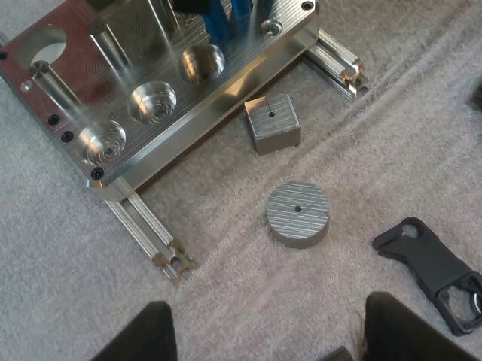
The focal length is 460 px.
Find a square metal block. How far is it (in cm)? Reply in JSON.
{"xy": [273, 122], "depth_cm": 38.8}
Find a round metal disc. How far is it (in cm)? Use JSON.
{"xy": [298, 213], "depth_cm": 35.5}
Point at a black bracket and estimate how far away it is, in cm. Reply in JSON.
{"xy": [433, 267], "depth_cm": 34.1}
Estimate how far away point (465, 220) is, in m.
0.364
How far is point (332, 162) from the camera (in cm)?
39.8
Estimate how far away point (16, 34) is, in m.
0.507
